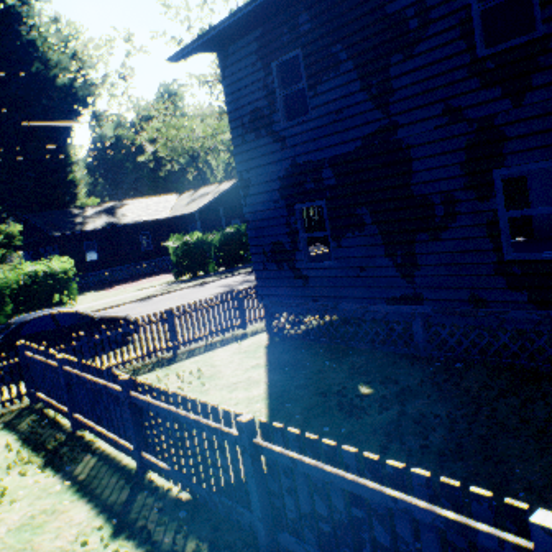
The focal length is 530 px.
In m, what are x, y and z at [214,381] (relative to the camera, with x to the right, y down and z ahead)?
(-1.42, 2.35, 11.71)

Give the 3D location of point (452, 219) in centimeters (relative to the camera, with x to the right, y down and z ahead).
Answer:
(326, -108, 1016)

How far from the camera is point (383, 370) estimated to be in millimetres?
10841

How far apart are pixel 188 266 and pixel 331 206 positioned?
74.7 feet

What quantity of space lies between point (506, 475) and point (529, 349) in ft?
12.4

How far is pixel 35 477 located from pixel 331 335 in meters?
8.12

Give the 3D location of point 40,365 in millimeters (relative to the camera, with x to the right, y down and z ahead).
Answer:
(-5212, 1962, 11208)

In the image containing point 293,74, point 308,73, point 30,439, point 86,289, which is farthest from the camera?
point 86,289

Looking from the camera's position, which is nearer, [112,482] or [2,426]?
[112,482]

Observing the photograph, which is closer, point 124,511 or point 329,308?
point 124,511

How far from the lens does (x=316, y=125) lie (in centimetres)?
1212

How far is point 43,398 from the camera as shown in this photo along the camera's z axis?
11344mm

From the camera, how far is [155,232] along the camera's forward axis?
45.3 metres

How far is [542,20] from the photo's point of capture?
8.35 meters

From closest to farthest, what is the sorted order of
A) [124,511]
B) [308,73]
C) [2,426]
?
[124,511] → [2,426] → [308,73]

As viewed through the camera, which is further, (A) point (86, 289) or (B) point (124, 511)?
(A) point (86, 289)

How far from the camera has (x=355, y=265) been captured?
1214 cm

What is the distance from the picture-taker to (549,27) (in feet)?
27.3

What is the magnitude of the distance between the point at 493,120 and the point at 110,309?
21.1m

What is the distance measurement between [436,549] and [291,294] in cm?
1012

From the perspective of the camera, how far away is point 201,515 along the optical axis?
6.52 m

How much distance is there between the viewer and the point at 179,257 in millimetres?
33673

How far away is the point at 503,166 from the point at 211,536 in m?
7.41
